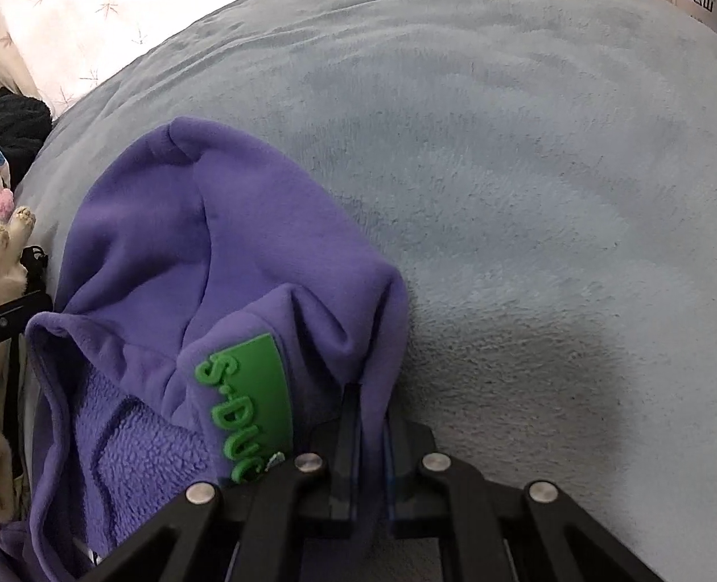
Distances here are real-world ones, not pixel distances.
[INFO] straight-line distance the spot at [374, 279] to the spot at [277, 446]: 5.8 cm
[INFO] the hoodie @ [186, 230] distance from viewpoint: 15.4 cm
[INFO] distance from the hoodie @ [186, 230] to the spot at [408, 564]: 16.7 cm
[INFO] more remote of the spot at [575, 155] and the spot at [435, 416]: the spot at [575, 155]
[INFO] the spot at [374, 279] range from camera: 10.9 cm
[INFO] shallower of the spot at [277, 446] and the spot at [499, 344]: the spot at [277, 446]
